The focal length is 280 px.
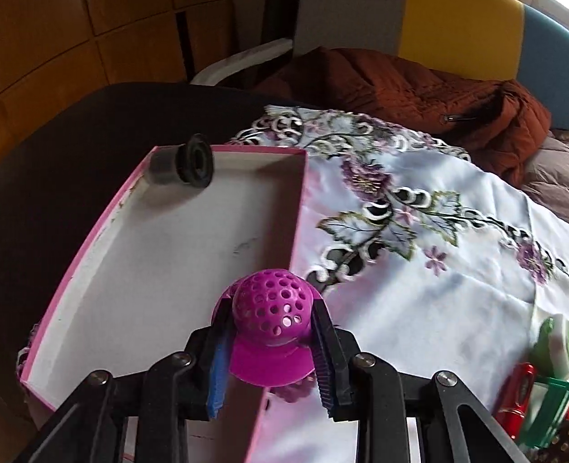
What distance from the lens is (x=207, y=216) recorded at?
0.264 metres

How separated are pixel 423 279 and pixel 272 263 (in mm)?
131

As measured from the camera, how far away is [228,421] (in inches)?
5.83

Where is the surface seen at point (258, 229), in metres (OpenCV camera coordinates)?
(-0.023, -0.002, 0.252)

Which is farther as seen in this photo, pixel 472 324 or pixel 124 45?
pixel 124 45

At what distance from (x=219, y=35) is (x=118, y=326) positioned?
1.384 m

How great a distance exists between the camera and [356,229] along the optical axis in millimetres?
257

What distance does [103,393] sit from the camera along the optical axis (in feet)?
0.177

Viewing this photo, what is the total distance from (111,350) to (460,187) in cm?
40.7

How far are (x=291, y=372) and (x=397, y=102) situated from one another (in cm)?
57.3

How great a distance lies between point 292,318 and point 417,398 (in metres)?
0.052

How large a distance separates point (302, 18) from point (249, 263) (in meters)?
0.948

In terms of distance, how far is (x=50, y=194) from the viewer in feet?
1.042

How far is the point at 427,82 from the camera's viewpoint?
56.8cm

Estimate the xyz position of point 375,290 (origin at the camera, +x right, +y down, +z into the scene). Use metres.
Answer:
(0.073, 0.047, 0.211)

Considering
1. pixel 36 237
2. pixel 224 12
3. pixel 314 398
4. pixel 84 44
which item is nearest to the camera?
pixel 314 398

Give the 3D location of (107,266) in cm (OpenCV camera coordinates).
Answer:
(-16.9, 3.4, 22.7)

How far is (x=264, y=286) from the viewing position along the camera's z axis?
10.1 cm

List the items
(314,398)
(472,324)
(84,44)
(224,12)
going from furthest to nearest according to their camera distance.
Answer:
(224,12) → (84,44) → (472,324) → (314,398)

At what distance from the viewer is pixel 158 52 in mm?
881

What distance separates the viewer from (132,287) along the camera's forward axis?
0.213m

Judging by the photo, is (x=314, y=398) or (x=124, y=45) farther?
(x=124, y=45)

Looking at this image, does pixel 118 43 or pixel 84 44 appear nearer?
pixel 84 44
